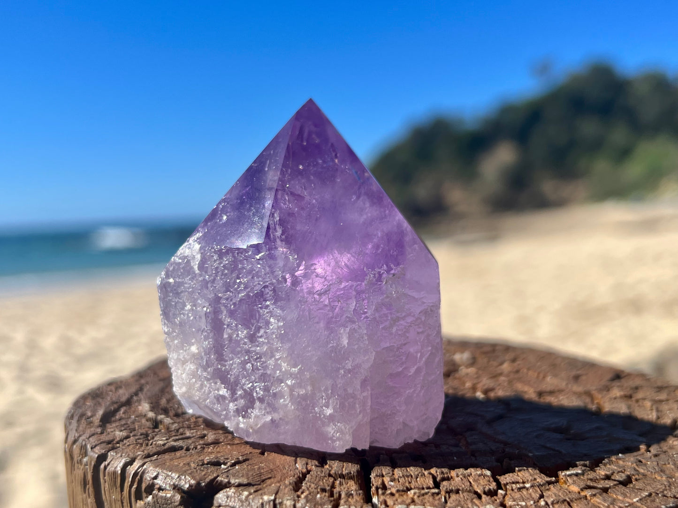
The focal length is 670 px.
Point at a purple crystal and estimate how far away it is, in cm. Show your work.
Position in the image: (307, 303)
Opposite edges: (274, 138), (337, 450)
Size in pixels = sqrt((337 - 274)^2 + (450 - 138)^2) = 318 px
Physical size ≈ 9.0 cm
Depth = focal length * physical size / size in pixels = 670 * 9.0 / 318 = 19.0 cm
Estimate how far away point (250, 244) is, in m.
0.186
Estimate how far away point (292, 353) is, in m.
0.185
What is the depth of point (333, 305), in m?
0.185
